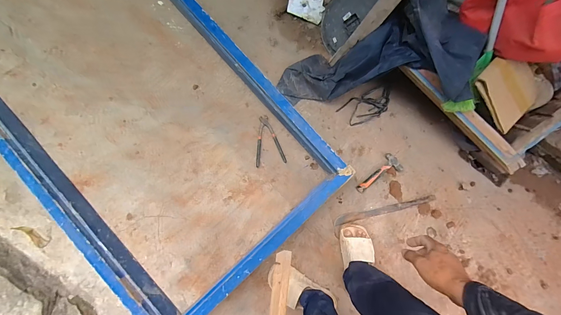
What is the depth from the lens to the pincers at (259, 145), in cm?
112.4
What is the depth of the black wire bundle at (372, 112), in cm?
113.5
